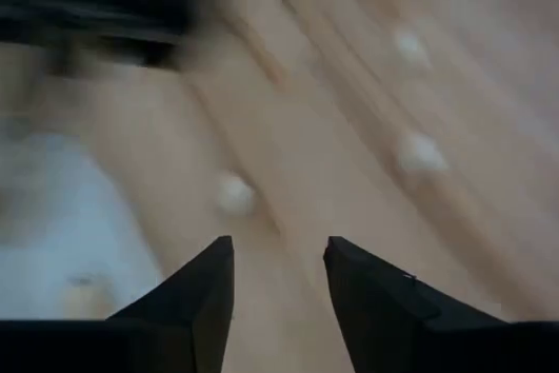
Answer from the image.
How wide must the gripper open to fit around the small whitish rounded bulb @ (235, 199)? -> 1.5 in.
